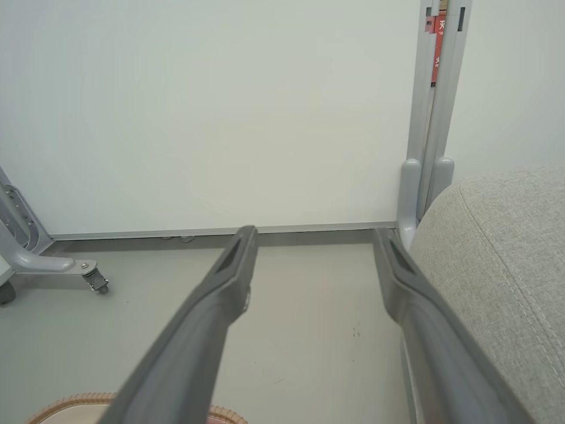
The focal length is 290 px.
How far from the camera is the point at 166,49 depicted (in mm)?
532

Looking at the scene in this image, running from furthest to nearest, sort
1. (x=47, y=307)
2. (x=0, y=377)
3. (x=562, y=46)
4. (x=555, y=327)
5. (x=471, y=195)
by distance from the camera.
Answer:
(x=47, y=307)
(x=0, y=377)
(x=562, y=46)
(x=471, y=195)
(x=555, y=327)

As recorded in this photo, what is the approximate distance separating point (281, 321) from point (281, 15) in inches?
21.81

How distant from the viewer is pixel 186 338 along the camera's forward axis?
67 millimetres

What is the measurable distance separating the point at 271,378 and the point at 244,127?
466 mm

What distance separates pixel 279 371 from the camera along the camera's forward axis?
491 millimetres

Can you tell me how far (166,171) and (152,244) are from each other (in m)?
0.289

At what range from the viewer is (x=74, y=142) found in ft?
2.155

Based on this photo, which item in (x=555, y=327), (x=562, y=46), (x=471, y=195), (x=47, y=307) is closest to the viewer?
(x=555, y=327)

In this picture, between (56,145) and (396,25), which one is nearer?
(396,25)

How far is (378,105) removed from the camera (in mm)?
534

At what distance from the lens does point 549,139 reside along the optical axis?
0.516 metres

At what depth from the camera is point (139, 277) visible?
0.750 meters

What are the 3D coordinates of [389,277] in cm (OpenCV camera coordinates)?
(3.3, 2.0, 8.7)

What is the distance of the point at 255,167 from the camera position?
636 mm

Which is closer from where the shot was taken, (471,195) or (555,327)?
(555,327)

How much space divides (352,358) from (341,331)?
0.177ft

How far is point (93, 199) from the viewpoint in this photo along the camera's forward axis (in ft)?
2.421

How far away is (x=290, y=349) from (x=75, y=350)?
436mm

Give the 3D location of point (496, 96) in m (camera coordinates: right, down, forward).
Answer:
(0.393, -0.213, 0.493)

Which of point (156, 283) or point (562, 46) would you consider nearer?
point (562, 46)

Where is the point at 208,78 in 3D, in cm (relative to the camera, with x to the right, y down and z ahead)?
(-13.9, -25.0, 55.0)

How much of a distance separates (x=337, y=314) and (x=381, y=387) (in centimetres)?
15.2
